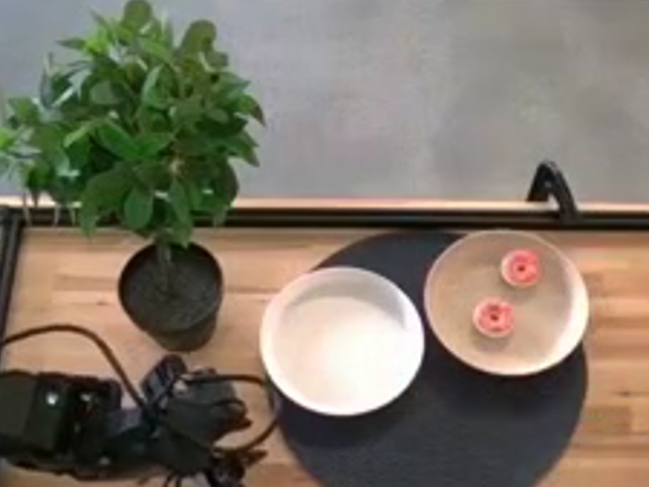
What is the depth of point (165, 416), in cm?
73.6
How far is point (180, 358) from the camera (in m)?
0.896
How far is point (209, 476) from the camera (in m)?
0.859
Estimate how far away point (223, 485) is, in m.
0.836
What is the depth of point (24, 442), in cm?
72.6
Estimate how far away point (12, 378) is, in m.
0.739
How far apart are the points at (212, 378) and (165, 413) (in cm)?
9.7
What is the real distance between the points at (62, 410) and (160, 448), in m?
0.091
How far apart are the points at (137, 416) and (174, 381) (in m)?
0.161
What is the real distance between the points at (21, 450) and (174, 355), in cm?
20.1
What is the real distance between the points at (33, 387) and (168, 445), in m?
0.121
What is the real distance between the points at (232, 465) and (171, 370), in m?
0.110
